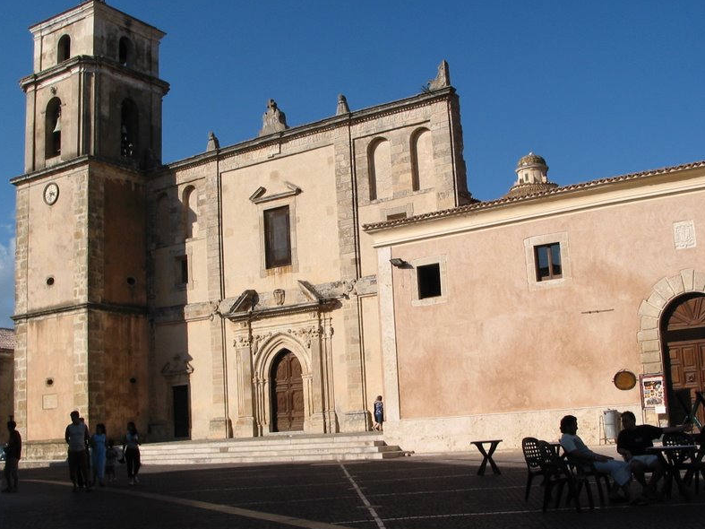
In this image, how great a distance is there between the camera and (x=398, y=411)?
877 inches

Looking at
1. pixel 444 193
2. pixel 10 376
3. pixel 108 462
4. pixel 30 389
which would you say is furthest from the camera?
pixel 10 376

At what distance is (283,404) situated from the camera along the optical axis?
2938cm

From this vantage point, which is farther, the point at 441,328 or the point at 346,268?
the point at 346,268

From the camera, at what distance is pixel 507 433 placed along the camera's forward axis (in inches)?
815

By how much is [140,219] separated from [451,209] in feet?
50.2

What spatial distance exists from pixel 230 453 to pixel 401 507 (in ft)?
50.4

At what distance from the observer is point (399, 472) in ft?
54.4

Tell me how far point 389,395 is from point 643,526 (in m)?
14.5

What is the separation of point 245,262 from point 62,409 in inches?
314

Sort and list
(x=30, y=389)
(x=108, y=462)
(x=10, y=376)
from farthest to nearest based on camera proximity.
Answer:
(x=10, y=376), (x=30, y=389), (x=108, y=462)

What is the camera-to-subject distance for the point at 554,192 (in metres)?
20.8

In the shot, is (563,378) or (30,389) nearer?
(563,378)

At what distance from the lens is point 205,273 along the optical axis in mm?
31593

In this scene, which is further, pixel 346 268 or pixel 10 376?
pixel 10 376

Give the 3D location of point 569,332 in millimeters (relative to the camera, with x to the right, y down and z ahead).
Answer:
(4914, 1534, 20379)

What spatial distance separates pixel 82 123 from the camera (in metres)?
32.1

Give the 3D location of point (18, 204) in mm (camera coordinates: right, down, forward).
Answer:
(-12468, -2221, 33576)

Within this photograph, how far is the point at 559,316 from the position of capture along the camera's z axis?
2054cm

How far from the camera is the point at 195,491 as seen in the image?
15144 millimetres

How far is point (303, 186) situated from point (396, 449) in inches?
432

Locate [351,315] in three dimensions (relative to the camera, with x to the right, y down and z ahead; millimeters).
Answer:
(-28, 1556, 27598)

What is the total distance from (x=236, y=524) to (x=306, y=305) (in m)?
18.6
